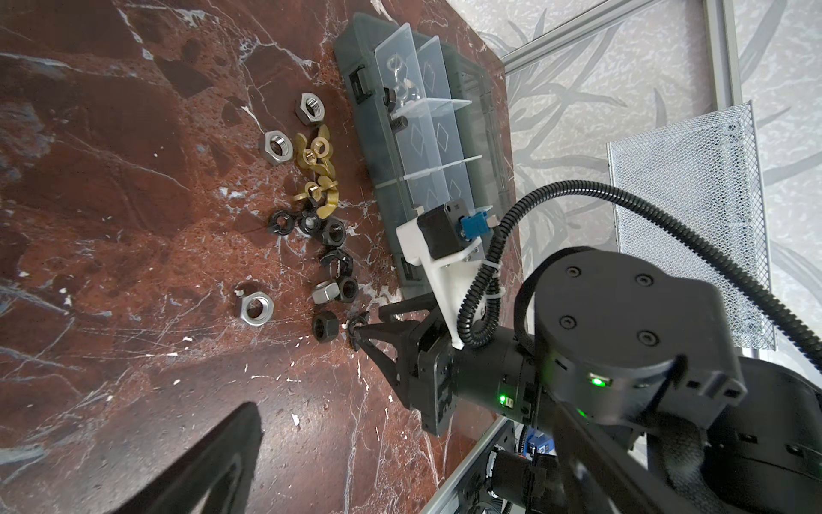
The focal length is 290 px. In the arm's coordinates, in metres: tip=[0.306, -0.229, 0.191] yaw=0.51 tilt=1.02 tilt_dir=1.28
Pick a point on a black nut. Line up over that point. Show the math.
Black nut: at (326, 324)
Spot straight below the gripper: (216, 360)
Gap right in the image ≈ 0.075 m
Gap up in the image ≈ 0.022 m
Image right, in the arm's axes = (cos(yaw), sin(yaw)) = (cos(0.51), sin(0.51)) = (0.873, 0.488)
Image up, in the arm's axes = (-sin(yaw), cos(yaw)) = (-0.488, 0.873)
Move = gap right · image right + gap up · image up = 0.075 · (0.873, 0.488) + 0.022 · (-0.488, 0.873) = (0.055, 0.056) m
Target = tip + move = (0.306, -0.229) + (0.055, 0.056) = (0.361, -0.173) m
Length of the move = √(0.055² + 0.056²) = 0.078 m
Lined up already (within 0.02 m)? 0.078 ≥ 0.02, so no
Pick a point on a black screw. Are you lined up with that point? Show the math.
Black screw: at (649, 339)
Spot straight below the gripper: (216, 360)
Gap right in the image ≈ 0.074 m
Gap up in the image ≈ 0.023 m
Image right, in the arm's axes = (cos(yaw), sin(yaw)) = (cos(0.51), sin(0.51)) = (0.873, 0.488)
Image up, in the arm's axes = (-sin(yaw), cos(yaw)) = (-0.488, 0.873)
Move = gap right · image right + gap up · image up = 0.074 · (0.873, 0.488) + 0.023 · (-0.488, 0.873) = (0.053, 0.056) m
Target = tip + move = (0.306, -0.229) + (0.053, 0.056) = (0.359, -0.173) m
Length of the move = √(0.053² + 0.056²) = 0.077 m
Lined up (within 0.02 m)? 0.077 ≥ 0.02, so no
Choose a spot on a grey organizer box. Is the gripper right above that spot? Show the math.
Grey organizer box: at (435, 163)
Spot straight below the gripper: (216, 360)
Gap right in the image ≈ 0.190 m
Gap up in the image ≈ 0.193 m
Image right, in the arm's axes = (cos(yaw), sin(yaw)) = (cos(0.51), sin(0.51)) = (0.873, 0.488)
Image up, in the arm's axes = (-sin(yaw), cos(yaw)) = (-0.488, 0.873)
Move = gap right · image right + gap up · image up = 0.190 · (0.873, 0.488) + 0.193 · (-0.488, 0.873) = (0.072, 0.261) m
Target = tip + move = (0.306, -0.229) + (0.072, 0.261) = (0.378, 0.032) m
Length of the move = √(0.072² + 0.261²) = 0.271 m
Lined up (within 0.02 m)? 0.271 ≥ 0.02, so no
